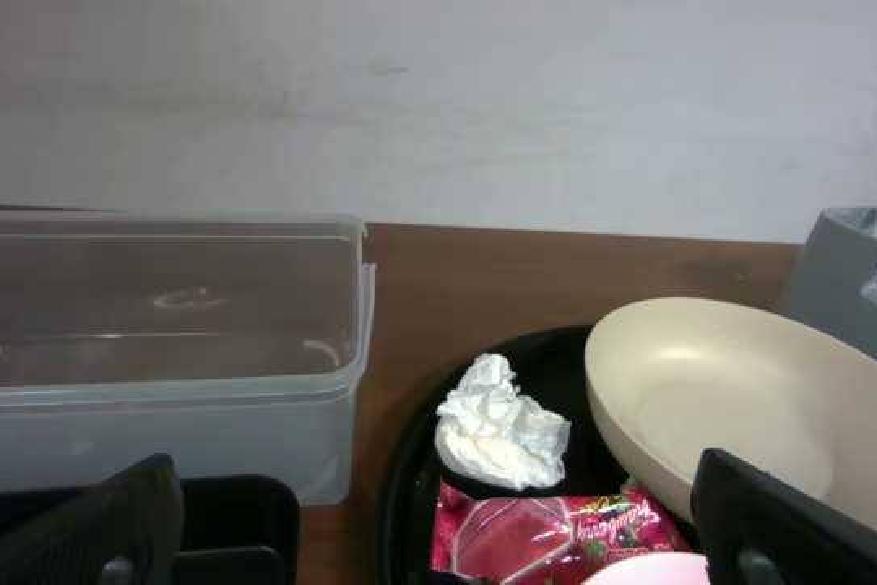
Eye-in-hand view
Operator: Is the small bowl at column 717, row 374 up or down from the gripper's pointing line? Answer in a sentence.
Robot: To aim directly at the small bowl at column 717, row 374, the end effector must shift, in its own frame, down.
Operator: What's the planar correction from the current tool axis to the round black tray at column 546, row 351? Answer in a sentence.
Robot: To center the round black tray at column 546, row 351 on the tool axis, the gripper moves 3.1 in right and 5.9 in down.
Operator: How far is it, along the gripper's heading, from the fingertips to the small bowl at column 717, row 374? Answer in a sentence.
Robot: Depth-wise, along the approach, the small bowl at column 717, row 374 lies in front of the fingers by 10.1 in.
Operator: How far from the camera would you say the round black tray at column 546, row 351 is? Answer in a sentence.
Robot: The round black tray at column 546, row 351 appears at a camera distance of 16.2 in.
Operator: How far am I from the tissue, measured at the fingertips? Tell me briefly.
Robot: Straight-line range from the fingertips to the tissue: 8.2 in.
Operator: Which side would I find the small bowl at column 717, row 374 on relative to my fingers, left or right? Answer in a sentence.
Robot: In this image, the small bowl at column 717, row 374 sits on the gripper's right.
